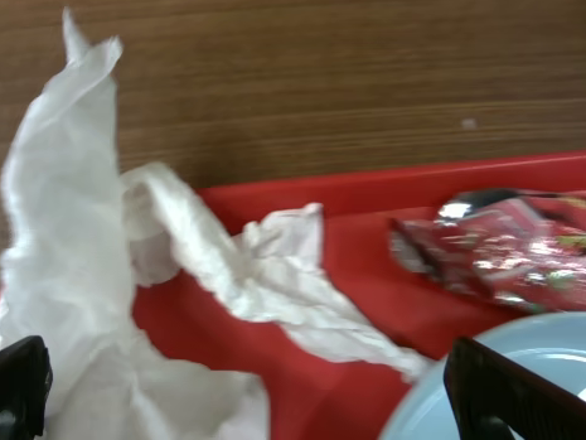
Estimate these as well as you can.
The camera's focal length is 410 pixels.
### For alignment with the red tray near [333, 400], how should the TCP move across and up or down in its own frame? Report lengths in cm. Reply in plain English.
It's 3.2 cm to the right and 6.1 cm down.

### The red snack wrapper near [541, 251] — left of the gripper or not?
No.

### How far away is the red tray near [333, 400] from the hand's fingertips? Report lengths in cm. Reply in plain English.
7.9 cm in a straight line.

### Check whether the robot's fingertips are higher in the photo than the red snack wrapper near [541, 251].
No.

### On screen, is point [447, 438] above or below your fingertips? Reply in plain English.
Point [447, 438] appears below the fingertips in the image.

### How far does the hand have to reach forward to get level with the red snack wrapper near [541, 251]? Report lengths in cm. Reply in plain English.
7.0 cm.

